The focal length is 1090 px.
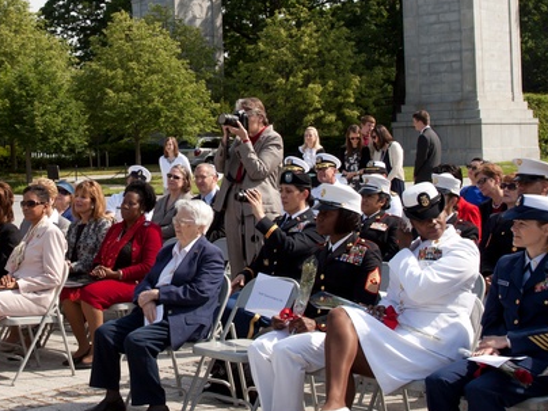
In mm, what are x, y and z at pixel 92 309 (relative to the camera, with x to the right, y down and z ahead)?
(-1501, 868, 8978)

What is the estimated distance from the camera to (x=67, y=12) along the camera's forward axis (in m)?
61.0

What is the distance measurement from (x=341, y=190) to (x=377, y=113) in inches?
1483

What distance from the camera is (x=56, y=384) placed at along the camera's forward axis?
870 centimetres

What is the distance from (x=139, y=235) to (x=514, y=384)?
14.2ft

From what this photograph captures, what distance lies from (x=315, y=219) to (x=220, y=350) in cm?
119

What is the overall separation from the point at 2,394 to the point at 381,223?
10.7 ft

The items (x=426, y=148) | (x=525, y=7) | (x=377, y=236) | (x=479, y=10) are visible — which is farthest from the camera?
(x=525, y=7)

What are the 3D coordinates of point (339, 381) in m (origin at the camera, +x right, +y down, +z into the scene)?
(0.36, 0.98, 6.14)

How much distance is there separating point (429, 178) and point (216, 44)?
3146 cm

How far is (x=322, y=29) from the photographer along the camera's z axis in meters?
41.2

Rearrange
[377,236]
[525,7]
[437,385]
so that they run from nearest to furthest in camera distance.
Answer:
[437,385] < [377,236] < [525,7]

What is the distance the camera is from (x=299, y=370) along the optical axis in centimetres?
640

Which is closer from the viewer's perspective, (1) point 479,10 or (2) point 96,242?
(2) point 96,242

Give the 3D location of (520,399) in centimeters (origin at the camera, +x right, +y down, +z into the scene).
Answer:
(120, 96, 554)

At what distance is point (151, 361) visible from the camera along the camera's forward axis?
7.30 meters

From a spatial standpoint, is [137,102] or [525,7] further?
[525,7]

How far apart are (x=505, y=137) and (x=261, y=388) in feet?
98.1

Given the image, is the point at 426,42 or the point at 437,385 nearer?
the point at 437,385

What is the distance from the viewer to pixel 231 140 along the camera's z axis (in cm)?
926

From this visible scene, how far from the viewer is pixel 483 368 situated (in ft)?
18.5

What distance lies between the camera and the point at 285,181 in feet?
26.3

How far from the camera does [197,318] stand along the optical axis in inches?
300
